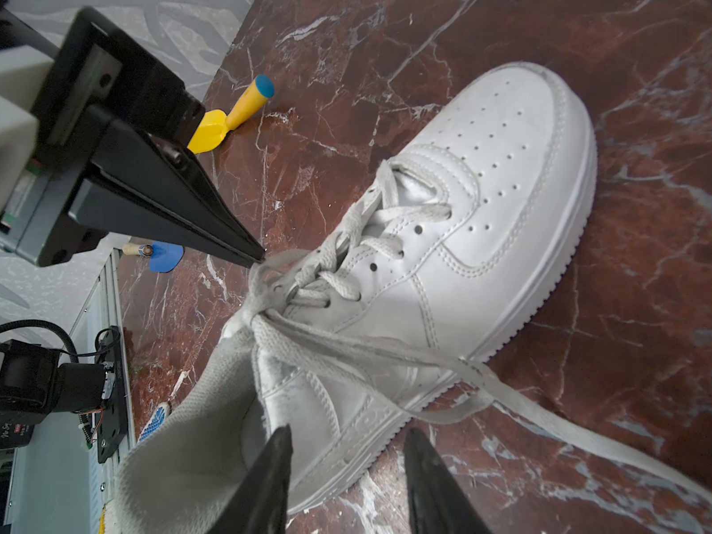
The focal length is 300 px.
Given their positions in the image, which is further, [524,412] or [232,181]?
[232,181]

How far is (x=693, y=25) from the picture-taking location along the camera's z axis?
0.15 metres

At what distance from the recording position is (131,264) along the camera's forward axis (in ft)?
1.81

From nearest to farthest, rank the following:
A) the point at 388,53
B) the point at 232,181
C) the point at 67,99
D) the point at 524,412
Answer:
the point at 67,99 < the point at 524,412 < the point at 388,53 < the point at 232,181

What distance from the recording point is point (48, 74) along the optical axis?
113 mm

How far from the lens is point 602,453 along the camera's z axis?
0.13 metres

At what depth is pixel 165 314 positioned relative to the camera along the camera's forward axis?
41.8 cm

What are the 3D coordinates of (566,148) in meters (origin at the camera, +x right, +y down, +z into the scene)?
(0.091, -0.048, 0.135)

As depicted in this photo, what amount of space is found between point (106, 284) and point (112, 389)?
27.4 centimetres

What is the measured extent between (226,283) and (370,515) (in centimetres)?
25.8

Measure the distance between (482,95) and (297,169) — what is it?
0.21 metres

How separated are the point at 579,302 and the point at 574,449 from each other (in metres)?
0.06

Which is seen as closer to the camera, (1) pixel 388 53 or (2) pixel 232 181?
(1) pixel 388 53

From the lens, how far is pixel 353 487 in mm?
195

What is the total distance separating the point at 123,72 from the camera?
0.424 ft

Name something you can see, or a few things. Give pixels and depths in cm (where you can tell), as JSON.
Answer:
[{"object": "yellow scoop", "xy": [224, 125], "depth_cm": 42.8}, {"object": "long loose lace", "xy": [524, 399]}]

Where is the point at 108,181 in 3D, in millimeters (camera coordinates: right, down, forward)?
(-107, -34, 126)

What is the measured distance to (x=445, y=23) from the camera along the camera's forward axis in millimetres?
249
